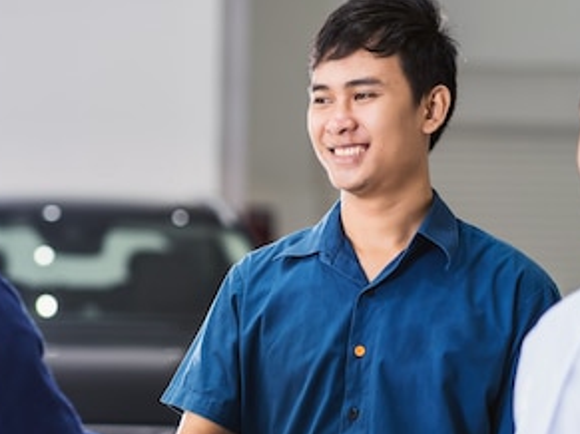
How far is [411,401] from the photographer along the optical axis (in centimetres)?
230

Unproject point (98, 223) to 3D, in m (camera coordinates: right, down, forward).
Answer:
(-0.64, 0.02, 5.82)

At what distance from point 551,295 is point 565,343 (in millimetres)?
806

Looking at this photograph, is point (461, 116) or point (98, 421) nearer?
point (98, 421)

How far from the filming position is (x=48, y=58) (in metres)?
9.33

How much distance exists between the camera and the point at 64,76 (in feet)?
30.6

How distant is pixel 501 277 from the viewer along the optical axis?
2365 mm

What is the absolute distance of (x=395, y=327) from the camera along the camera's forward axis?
2.34 meters

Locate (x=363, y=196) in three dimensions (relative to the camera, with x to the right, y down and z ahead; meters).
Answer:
(0.10, -0.03, 2.43)

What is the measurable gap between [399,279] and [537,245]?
1000 centimetres

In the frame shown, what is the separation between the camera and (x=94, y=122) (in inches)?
367

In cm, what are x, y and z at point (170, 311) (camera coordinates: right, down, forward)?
(-38, 30, 559)

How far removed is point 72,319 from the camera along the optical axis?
5.48 metres

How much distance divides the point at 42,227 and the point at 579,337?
172 inches

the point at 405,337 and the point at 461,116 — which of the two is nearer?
the point at 405,337

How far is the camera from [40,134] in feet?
30.7

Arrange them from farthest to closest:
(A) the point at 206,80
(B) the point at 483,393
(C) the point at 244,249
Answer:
(A) the point at 206,80 → (C) the point at 244,249 → (B) the point at 483,393

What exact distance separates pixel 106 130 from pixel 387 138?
7024 millimetres

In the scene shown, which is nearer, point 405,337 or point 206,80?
point 405,337

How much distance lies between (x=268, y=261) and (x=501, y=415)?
1.30 ft

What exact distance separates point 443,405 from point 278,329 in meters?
0.26

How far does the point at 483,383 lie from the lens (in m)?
2.29

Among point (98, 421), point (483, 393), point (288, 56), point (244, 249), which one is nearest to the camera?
point (483, 393)
